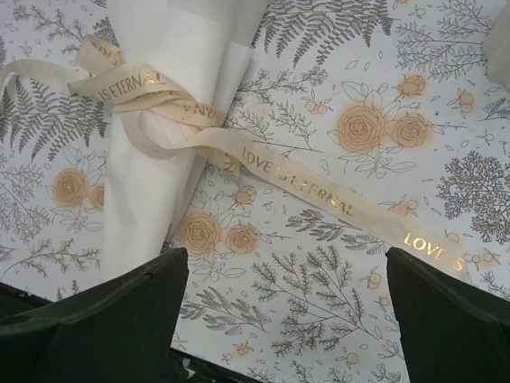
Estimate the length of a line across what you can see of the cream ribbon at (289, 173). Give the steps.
Real span ≈ 44.6 cm
Endpoints: (47, 61), (465, 255)
Span in pixels = √((465 - 47)² + (255 - 61)²) = 461 px
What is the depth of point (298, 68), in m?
0.318
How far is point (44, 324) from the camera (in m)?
0.070
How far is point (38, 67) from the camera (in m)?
0.368
